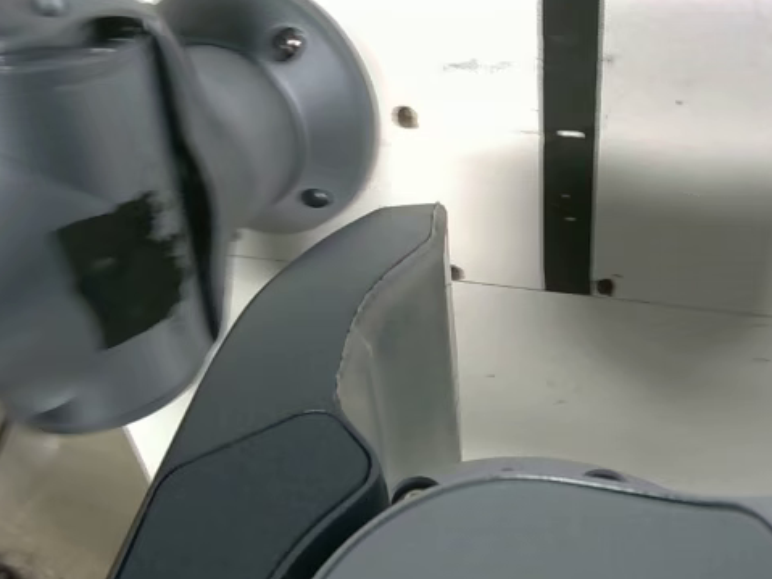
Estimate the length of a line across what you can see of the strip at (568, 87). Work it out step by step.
Actual size ≈ 1.9 cm
Endpoints: (542, 87), (598, 87)
Apparent size = 598 - 542 = 56 px
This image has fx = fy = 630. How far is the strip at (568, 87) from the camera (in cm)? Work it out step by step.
Distance from the camera = focal length * actual size / apparent size = 630 * 1.9 / 56 = 21.4 cm
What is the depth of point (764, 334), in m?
0.242
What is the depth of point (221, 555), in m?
0.062
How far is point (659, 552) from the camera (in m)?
0.054
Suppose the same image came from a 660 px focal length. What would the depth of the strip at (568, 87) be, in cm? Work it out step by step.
Distance from the camera = focal length * actual size / apparent size = 660 * 1.9 / 56 = 22.4 cm
